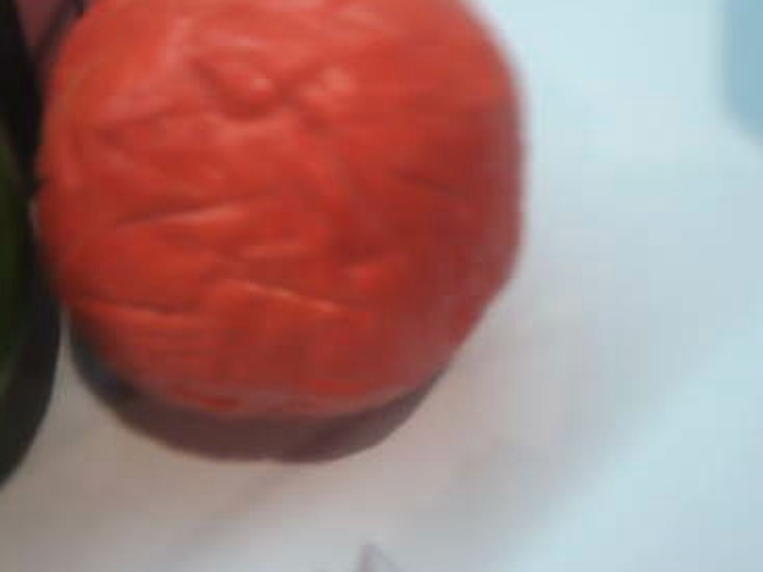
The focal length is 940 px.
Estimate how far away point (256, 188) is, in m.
0.112
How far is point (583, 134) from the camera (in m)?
0.213
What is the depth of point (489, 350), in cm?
18.1
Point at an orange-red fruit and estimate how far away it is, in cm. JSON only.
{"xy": [279, 169], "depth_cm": 11.2}
